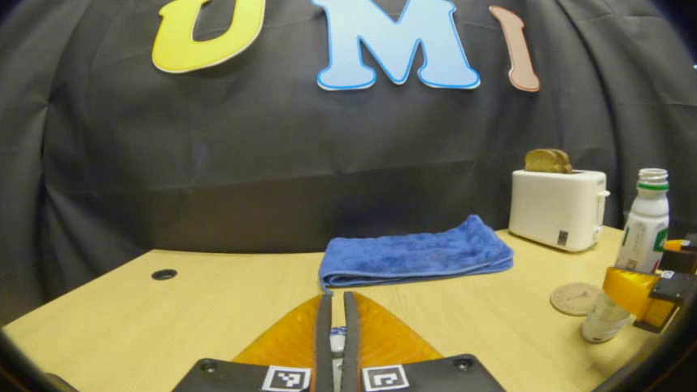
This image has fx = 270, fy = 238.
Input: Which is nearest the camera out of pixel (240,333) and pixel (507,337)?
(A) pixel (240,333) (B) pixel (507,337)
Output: B
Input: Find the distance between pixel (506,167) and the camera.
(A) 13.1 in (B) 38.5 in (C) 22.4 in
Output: C
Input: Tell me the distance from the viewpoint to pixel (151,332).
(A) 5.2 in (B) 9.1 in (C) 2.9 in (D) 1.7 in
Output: B
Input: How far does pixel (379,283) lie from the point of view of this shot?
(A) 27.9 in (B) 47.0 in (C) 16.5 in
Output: C
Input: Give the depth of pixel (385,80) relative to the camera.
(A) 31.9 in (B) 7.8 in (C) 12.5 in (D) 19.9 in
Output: D
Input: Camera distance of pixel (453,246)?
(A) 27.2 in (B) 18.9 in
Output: B
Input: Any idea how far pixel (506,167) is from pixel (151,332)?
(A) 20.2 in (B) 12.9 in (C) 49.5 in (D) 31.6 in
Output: D
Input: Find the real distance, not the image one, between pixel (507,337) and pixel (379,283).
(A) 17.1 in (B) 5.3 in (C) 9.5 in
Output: C
